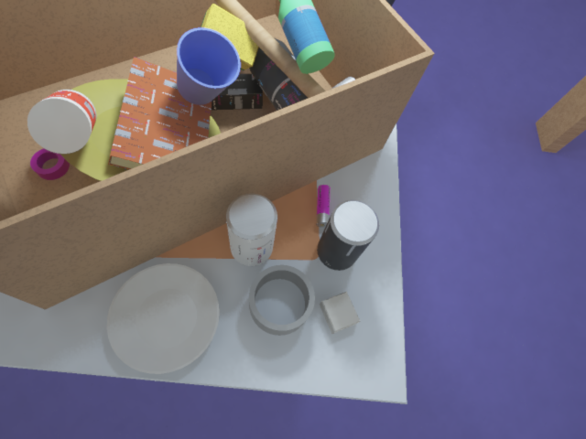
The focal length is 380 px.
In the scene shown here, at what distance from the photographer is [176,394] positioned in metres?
1.09

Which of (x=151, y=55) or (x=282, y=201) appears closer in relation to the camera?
(x=282, y=201)

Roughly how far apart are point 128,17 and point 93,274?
44.9 cm

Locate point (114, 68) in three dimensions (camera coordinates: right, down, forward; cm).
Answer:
(-33.6, -28.6, 71.5)

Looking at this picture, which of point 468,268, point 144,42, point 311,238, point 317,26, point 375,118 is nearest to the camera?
point 317,26

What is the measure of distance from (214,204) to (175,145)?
103mm

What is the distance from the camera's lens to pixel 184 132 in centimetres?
56.0

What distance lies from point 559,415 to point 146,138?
4.640 feet

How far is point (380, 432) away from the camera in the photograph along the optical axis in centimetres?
110.4

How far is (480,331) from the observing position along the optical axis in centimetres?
125.7

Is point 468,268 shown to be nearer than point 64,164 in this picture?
No

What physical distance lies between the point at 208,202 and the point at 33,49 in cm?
41.2

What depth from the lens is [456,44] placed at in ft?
5.99

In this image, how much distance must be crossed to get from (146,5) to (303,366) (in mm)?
649

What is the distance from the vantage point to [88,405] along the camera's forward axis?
1059mm

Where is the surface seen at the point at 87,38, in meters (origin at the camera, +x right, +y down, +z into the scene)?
(-0.353, -0.311, 0.651)

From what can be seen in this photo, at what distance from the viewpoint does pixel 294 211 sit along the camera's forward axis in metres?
0.63

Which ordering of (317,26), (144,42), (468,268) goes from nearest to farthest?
1. (317,26)
2. (144,42)
3. (468,268)

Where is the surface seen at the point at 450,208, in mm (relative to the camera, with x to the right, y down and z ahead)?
(597, -40, 1441)

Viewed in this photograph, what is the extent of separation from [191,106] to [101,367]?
1.293 feet

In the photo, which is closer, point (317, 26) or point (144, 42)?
point (317, 26)

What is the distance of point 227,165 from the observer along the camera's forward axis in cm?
46.5

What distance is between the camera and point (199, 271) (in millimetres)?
575
